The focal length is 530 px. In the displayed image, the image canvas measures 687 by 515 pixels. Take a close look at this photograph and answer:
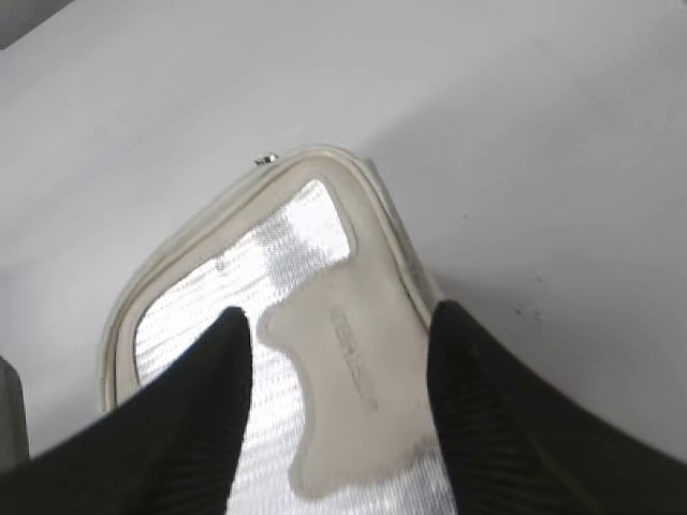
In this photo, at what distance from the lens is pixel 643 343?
267 millimetres

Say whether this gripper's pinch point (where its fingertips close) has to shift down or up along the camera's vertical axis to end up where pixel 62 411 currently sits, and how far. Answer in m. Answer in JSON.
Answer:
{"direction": "down", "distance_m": 0.105}

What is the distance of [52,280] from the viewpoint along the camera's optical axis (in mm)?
460

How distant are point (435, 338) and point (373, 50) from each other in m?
0.346

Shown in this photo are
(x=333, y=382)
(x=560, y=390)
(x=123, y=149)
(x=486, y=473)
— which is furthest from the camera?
(x=123, y=149)

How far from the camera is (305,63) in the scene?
0.439 meters

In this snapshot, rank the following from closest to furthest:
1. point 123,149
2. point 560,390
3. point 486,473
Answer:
point 486,473
point 560,390
point 123,149

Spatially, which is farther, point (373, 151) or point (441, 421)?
point (373, 151)

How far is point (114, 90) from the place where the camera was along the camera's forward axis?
529 mm

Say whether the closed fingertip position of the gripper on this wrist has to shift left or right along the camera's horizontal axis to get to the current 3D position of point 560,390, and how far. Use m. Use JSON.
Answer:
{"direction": "right", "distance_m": 0.112}

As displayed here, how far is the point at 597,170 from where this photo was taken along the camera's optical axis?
1.021ft

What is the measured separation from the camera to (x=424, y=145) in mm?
364

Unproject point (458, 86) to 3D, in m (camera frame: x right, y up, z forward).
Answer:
(0.080, 0.107, 0.371)

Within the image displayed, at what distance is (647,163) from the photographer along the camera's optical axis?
0.989 ft

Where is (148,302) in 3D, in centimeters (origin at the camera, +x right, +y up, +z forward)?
(-8.1, -2.6, 21.9)

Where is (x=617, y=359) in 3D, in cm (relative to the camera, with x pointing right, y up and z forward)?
(13.8, -6.2, 26.9)

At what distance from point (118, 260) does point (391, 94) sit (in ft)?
0.845

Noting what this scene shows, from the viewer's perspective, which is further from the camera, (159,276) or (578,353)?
(578,353)

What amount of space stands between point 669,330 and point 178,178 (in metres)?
0.366

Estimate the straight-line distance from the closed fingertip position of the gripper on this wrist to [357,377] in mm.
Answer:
50

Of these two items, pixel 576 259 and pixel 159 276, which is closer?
pixel 159 276

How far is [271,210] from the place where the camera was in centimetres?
20.9

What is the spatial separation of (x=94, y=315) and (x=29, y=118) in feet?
0.916

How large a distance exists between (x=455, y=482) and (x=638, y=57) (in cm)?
31.7

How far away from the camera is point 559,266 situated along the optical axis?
0.978ft

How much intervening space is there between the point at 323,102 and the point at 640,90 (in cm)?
21.8

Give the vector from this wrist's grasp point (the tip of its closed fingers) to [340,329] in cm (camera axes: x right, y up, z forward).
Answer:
(0.0, -0.5, 5.6)
